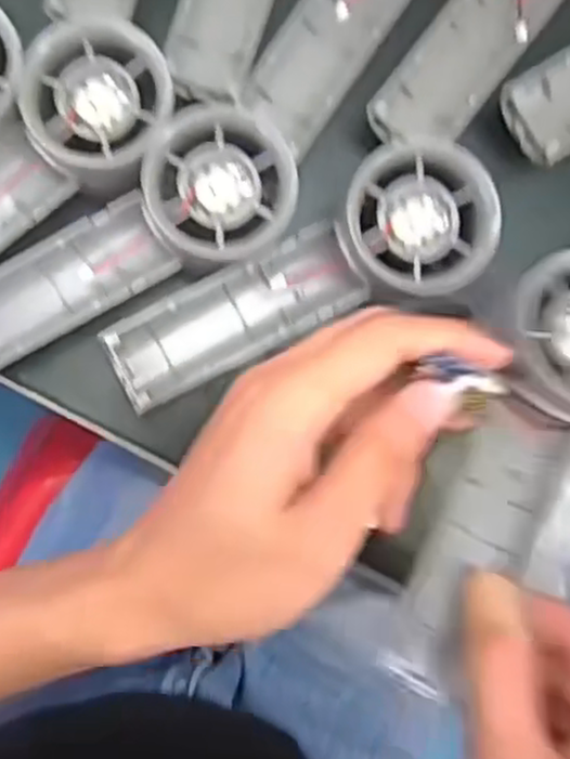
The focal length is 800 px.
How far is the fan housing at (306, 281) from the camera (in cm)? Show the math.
Edges: (134, 412), (489, 175)
Physical size ≈ 17.4 cm
Size in pixels = √((489 − 134)² + (412 − 175)²) = 427 px
Distance from the camera = focal length × physical size / size in pixels = 800 × 17.4 / 427 = 32.6 cm
